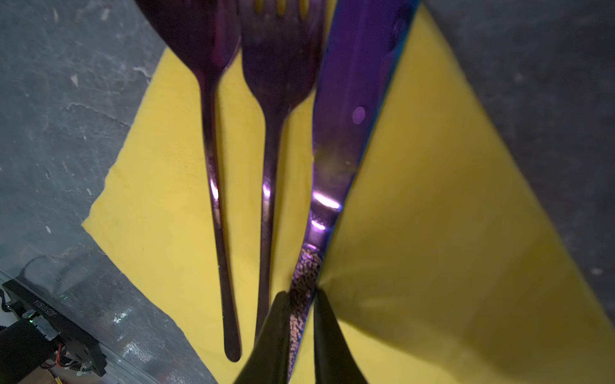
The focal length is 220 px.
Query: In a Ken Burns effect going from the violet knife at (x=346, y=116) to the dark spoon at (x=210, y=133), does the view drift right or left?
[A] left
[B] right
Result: A
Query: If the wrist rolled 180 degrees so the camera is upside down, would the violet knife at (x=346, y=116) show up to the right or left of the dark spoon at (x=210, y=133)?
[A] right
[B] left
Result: B
